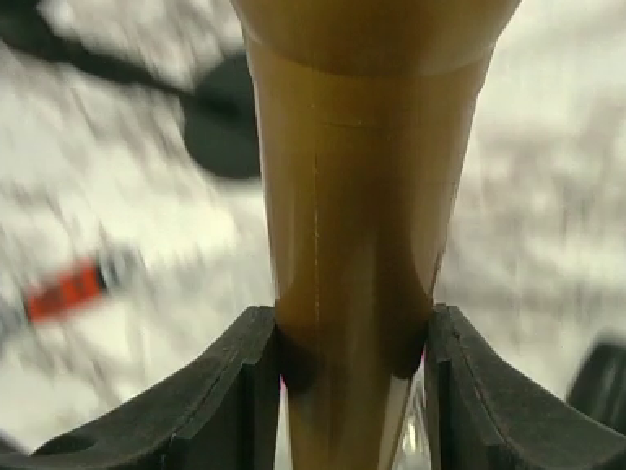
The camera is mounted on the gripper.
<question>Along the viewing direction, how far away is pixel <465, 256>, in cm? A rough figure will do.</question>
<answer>39 cm</answer>
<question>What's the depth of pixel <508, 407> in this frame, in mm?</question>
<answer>82 mm</answer>
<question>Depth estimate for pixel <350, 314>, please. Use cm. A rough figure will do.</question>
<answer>11 cm</answer>
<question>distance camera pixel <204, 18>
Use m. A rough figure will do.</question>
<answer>0.53 m</answer>
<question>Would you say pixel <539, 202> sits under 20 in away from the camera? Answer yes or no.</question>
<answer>yes</answer>
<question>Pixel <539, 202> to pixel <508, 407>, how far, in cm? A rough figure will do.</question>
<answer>31 cm</answer>
